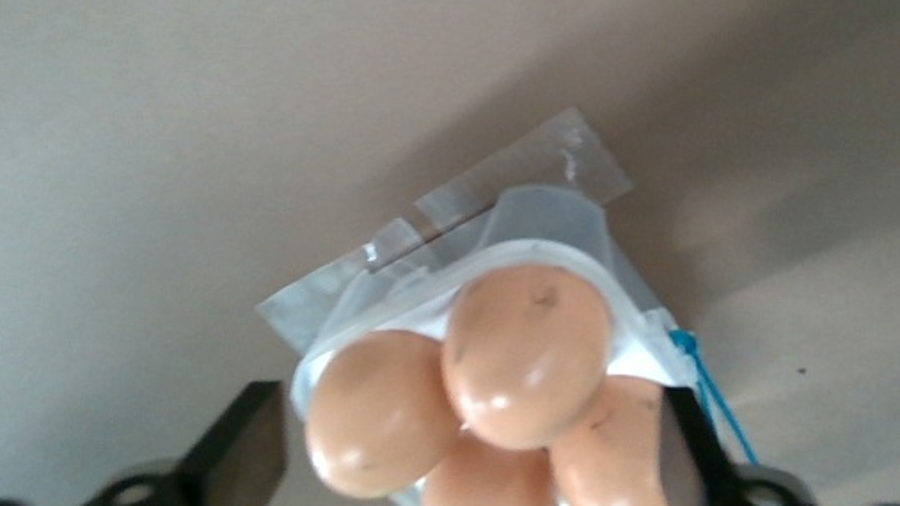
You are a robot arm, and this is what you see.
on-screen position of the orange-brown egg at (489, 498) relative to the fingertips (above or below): Below.
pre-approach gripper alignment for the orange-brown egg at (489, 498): Right 2 mm, down 28 mm.
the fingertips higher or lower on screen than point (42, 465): Higher.
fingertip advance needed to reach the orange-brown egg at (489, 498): 6 mm.
